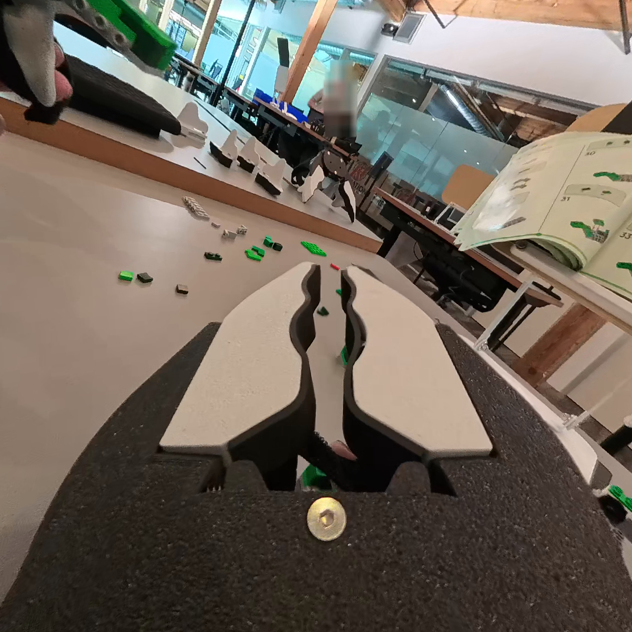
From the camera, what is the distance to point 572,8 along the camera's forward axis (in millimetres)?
3074

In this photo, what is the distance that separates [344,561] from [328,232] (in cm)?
61.3

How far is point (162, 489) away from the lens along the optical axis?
0.197 ft

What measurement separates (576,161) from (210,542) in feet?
1.644

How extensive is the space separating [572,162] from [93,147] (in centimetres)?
56.0

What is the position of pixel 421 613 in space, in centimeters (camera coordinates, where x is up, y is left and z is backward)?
(-3.7, -1.3, -4.3)

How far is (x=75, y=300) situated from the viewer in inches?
8.02

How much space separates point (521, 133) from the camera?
3.534 meters

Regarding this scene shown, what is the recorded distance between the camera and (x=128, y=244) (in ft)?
0.913

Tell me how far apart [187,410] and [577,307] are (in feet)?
8.418

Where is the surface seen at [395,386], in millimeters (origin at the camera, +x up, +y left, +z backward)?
(-16, -19, -76)

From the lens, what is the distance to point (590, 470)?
361 mm

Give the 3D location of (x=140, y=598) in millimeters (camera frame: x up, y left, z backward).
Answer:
(-36, 22, -46)

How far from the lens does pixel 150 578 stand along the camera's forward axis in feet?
0.154

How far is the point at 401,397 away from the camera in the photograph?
74 mm

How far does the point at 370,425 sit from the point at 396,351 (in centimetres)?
2.3

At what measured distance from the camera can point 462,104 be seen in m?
4.054
